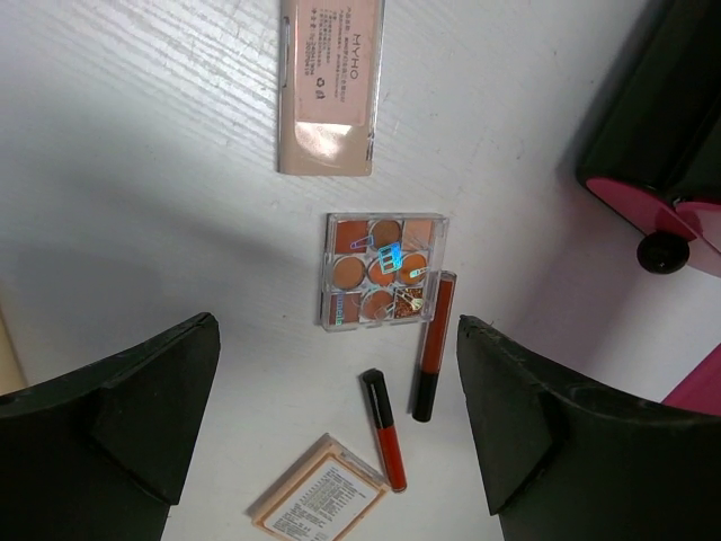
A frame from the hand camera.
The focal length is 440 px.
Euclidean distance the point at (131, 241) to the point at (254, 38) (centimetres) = 10
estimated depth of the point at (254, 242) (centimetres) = 22
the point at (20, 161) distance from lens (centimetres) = 17
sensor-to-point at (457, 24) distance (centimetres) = 22
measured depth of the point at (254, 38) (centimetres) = 19
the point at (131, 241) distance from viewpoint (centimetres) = 20
